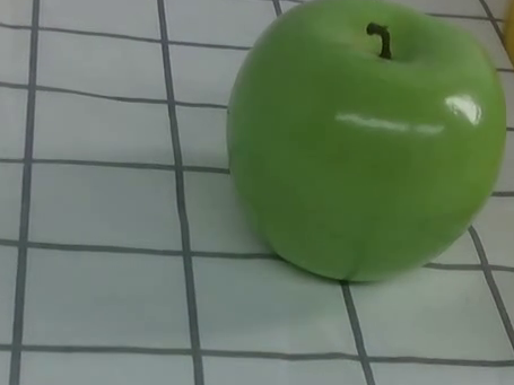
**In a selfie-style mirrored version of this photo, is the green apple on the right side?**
no

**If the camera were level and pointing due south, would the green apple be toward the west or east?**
west

